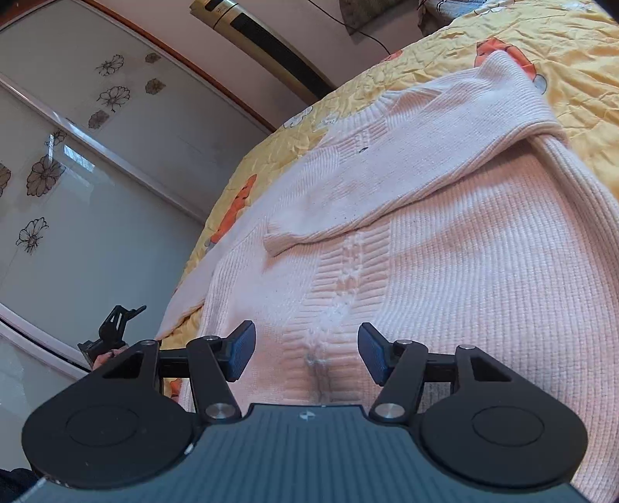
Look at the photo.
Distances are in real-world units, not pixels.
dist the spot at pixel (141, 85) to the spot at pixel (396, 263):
144.1 cm
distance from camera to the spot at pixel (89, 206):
81.2 cm
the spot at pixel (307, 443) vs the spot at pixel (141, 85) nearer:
The spot at pixel (307, 443)
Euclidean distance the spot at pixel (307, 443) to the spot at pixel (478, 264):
17.7 cm
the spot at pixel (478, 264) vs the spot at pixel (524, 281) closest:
The spot at pixel (524, 281)
